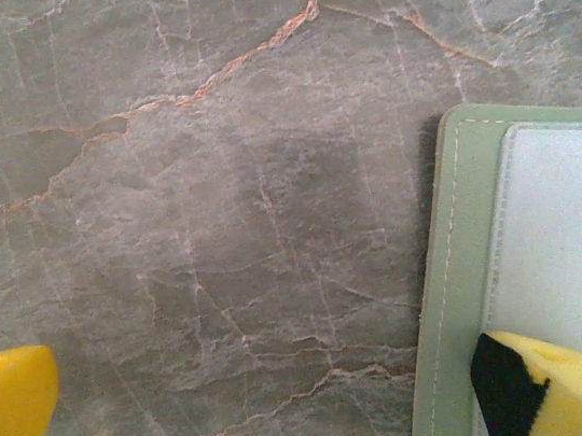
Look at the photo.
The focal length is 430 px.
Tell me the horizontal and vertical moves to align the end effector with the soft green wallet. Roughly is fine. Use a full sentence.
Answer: For a straight-on approach to the soft green wallet, shift the end effector 0.06 metres right and 0.02 metres up.
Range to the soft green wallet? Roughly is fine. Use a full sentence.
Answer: From the lens, the soft green wallet is about 0.09 metres away.
